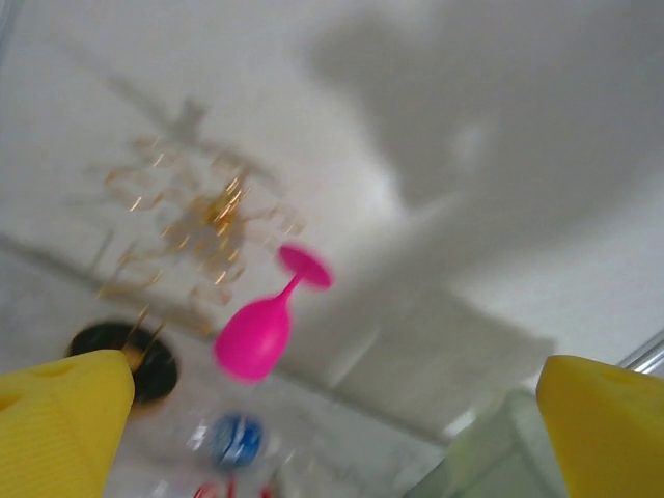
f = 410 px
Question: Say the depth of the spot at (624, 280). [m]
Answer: about 0.735 m

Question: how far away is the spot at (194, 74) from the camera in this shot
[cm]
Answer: about 52.9 cm

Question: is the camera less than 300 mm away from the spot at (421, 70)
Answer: no

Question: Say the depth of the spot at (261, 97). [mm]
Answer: about 546 mm

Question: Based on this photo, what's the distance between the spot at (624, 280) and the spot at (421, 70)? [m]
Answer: about 0.548 m

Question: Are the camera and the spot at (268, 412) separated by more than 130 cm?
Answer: no

